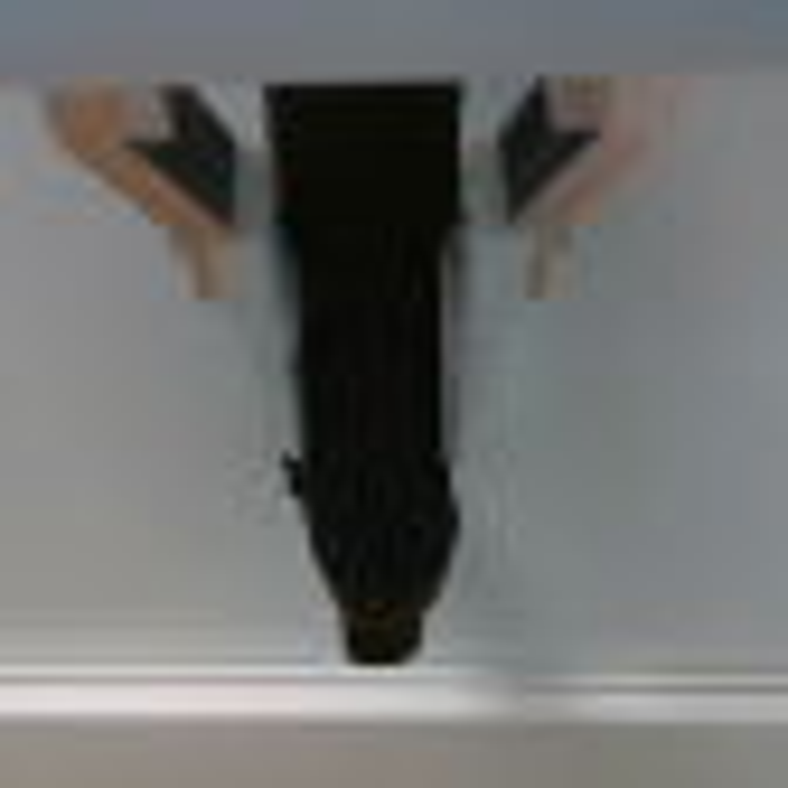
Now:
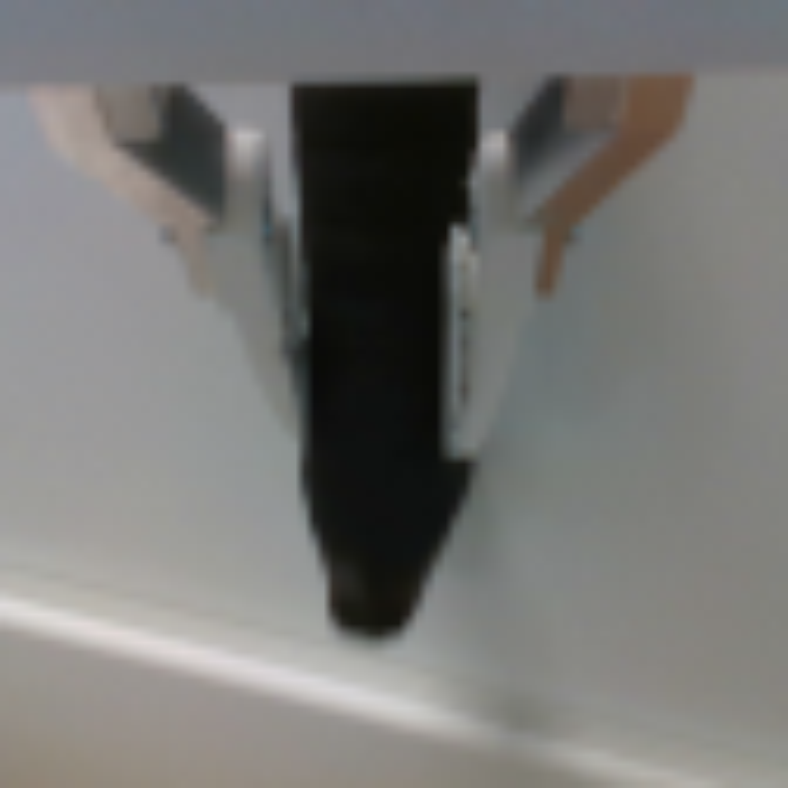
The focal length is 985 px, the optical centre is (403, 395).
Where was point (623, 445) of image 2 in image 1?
out of view
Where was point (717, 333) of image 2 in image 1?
out of view
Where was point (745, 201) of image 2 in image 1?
out of view
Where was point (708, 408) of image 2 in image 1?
out of view
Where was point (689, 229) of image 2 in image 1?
out of view
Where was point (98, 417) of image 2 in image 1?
out of view
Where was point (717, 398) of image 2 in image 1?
out of view
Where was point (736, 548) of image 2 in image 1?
out of view
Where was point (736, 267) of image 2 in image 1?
out of view
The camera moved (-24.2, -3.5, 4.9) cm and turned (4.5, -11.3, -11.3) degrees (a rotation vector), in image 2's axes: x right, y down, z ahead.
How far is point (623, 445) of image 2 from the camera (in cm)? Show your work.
Same point in image 1: out of view, so can't triangulate
Depth: about 29.6 cm
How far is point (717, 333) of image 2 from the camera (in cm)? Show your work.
Same point in image 1: out of view, so can't triangulate
Depth: about 27.1 cm
